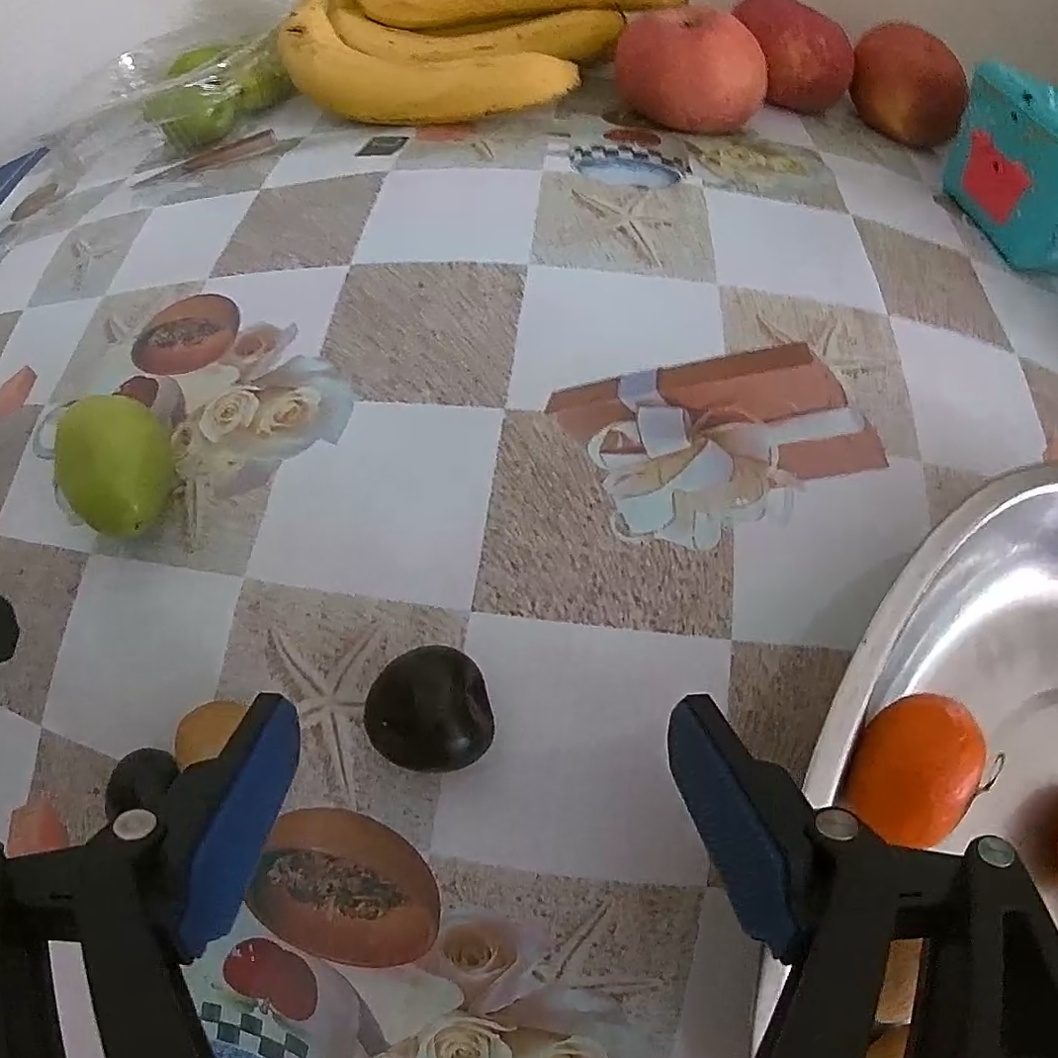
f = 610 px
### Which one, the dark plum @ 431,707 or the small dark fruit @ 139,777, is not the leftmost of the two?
The dark plum

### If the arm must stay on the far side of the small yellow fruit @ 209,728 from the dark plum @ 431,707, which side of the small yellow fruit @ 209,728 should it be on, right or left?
Left

